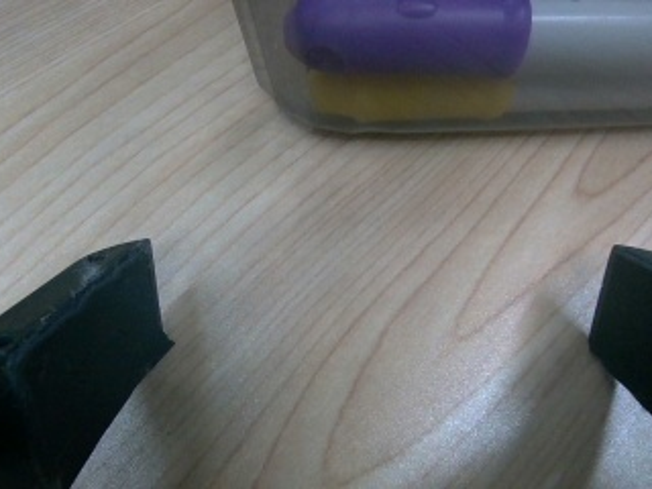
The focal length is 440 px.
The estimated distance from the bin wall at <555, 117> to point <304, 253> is 7 centimetres.
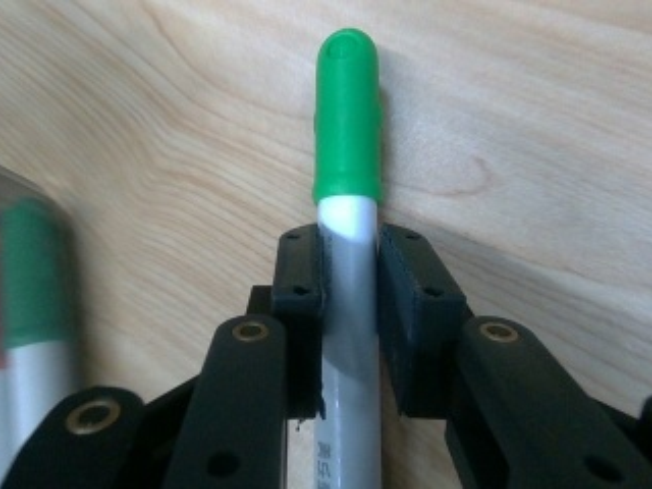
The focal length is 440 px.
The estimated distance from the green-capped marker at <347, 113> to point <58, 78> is 13 centimetres.
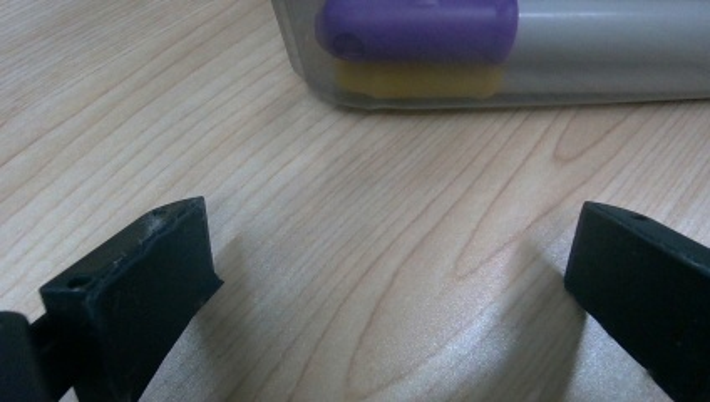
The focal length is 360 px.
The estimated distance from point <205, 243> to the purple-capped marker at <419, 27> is 7 centimetres.
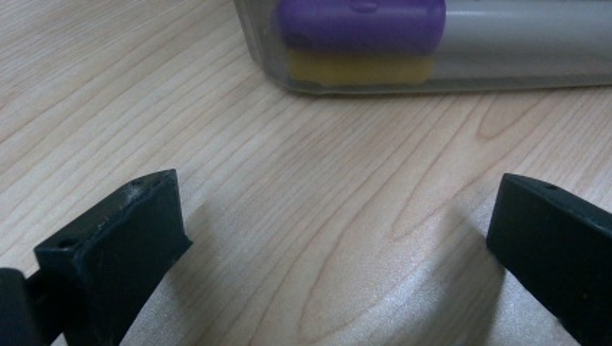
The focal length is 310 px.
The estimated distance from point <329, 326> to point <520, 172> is 8 centimetres.
